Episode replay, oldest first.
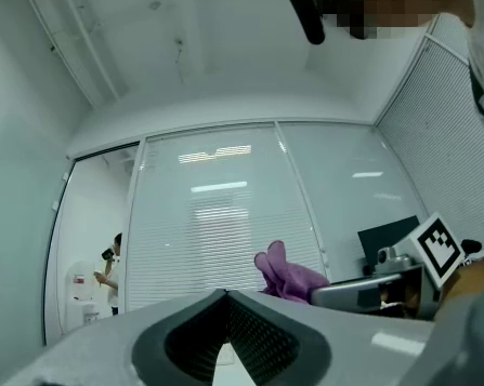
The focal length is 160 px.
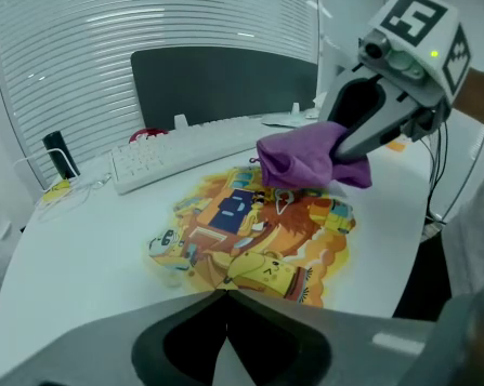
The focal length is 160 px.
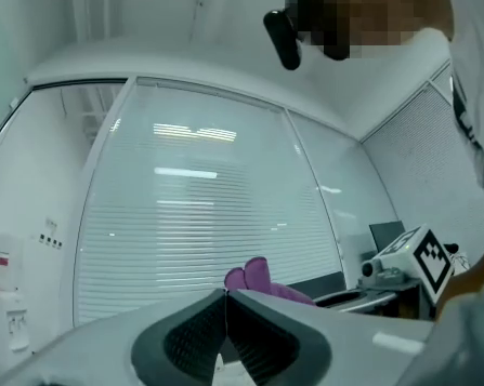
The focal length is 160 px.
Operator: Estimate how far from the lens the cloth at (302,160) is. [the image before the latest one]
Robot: About 0.15m.
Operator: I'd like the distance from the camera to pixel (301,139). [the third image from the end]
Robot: 1.45m or so.
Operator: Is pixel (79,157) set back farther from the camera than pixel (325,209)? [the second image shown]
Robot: yes
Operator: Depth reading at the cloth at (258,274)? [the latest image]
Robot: About 0.14m.
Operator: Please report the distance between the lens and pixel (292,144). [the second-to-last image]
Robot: It's roughly 0.16m from the lens.
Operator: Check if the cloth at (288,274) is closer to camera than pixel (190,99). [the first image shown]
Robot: yes
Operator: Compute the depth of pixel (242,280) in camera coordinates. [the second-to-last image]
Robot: That's 0.11m.
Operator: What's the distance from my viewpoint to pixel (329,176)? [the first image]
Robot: Somewhere near 1.26m.
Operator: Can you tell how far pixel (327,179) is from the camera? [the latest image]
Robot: Estimated at 1.16m.
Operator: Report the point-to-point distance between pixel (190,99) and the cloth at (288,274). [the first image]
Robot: Approximately 2.04m.
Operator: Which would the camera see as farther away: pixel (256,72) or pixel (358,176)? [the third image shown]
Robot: Pixel (256,72), it's more distant.
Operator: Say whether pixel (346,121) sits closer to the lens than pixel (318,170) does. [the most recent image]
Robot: no
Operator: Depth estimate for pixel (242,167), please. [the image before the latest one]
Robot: Around 0.27m.
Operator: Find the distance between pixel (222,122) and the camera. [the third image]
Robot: Roughly 1.02m.
